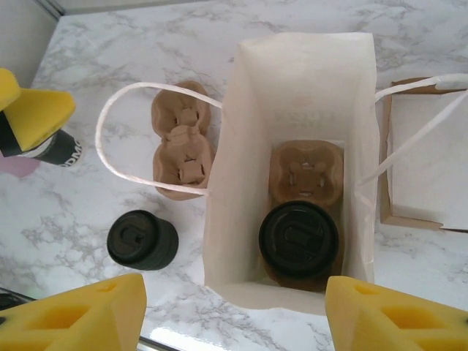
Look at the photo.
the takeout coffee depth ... 31.3 cm.
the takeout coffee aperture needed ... 8.7 cm.
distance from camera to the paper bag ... 29.7 cm.
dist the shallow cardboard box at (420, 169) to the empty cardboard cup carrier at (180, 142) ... 36.5 cm.
